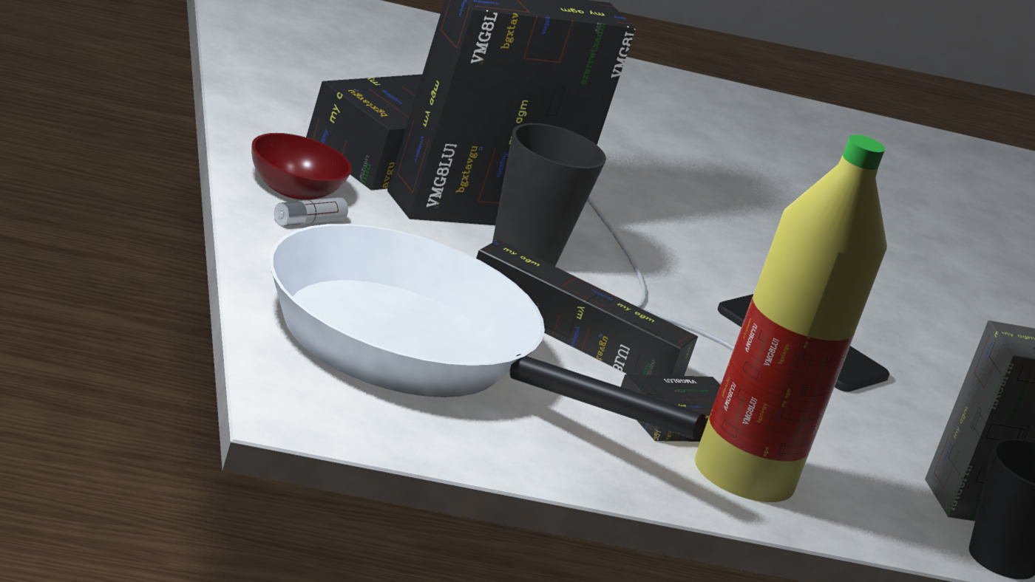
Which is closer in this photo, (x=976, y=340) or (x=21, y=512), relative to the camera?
(x=976, y=340)

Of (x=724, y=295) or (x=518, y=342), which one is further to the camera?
(x=724, y=295)

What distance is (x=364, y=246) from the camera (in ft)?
8.846

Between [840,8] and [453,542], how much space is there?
2210 mm

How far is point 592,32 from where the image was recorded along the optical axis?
2831 millimetres

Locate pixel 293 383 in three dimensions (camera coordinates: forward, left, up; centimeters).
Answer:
(249.6, 18.0, -7.5)

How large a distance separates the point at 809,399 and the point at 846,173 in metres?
0.191

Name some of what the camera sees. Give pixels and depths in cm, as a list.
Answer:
- cup (545, 188): 278.5 cm
- bottle (797, 331): 248.3 cm

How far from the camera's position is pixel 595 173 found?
9.176 ft

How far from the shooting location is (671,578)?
145.49 inches

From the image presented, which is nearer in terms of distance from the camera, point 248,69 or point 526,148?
point 526,148

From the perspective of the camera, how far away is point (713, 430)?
2.552m

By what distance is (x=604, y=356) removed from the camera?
2697mm

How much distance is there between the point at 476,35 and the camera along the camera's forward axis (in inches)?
109.44

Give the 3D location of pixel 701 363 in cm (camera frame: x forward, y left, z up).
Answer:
(275.6, -16.4, -6.5)

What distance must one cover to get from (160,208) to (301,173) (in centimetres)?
137.3

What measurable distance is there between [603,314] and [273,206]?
1.072ft

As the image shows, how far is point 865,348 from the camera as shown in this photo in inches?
113.87
